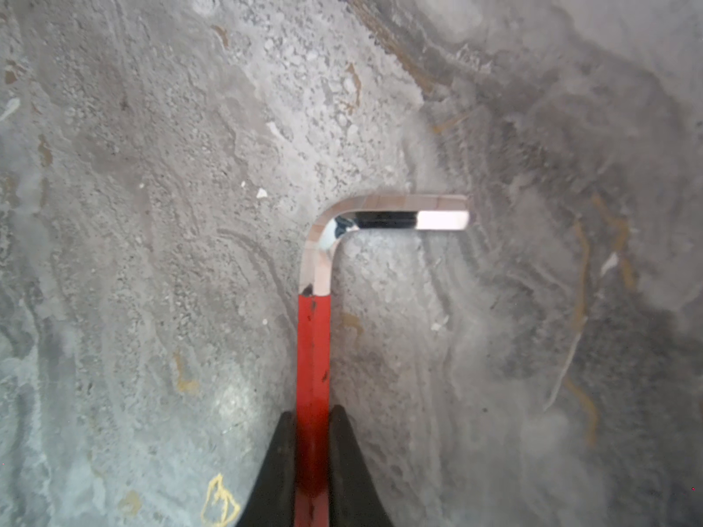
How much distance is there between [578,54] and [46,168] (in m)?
0.191

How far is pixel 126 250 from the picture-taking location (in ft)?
0.319

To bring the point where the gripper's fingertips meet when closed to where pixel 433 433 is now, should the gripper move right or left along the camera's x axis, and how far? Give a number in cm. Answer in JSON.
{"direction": "right", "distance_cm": 4.2}

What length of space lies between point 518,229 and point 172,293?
0.389 ft

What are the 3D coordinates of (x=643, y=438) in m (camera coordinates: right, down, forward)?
(0.085, 0.048, 0.103)

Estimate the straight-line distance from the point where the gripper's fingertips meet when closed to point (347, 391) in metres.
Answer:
0.018

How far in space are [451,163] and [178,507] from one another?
0.478 feet

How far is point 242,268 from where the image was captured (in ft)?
0.325

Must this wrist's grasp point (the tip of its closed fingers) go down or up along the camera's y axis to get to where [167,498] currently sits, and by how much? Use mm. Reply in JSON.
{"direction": "down", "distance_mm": 30}

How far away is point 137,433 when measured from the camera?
9.7cm

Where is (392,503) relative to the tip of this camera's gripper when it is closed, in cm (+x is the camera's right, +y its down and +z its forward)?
(2.9, 2.4, 0.6)

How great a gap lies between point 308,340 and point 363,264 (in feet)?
0.097

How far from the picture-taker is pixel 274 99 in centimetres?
10.0

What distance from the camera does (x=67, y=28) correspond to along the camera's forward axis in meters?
0.097

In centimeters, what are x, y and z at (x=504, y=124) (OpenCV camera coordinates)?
(4.8, -4.2, 10.3)

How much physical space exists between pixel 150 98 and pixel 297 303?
0.090m

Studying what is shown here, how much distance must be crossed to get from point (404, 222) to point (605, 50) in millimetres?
79

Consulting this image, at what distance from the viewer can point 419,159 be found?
4.01 inches

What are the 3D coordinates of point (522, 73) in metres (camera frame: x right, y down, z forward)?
(0.054, -0.057, 0.103)

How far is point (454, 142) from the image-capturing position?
10.2cm

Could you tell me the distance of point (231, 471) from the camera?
0.098 meters

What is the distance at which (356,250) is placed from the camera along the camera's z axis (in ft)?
0.330
